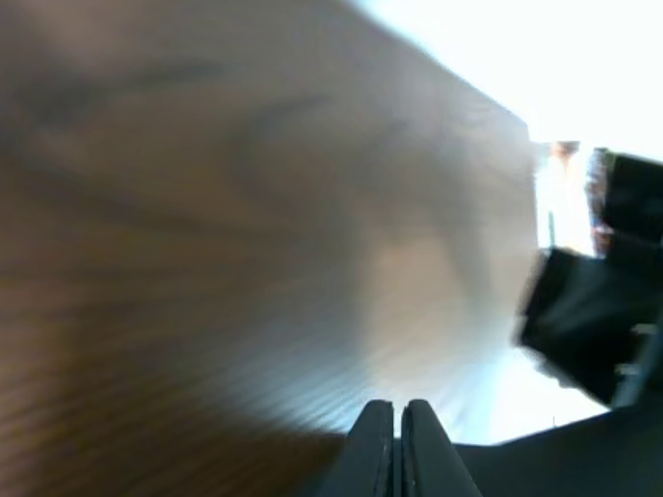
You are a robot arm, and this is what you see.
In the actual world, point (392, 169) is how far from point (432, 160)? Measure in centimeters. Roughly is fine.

I'd say 9 cm.

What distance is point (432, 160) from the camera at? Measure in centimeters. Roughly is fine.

About 46 cm from the camera.

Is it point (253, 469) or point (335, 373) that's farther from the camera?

point (335, 373)

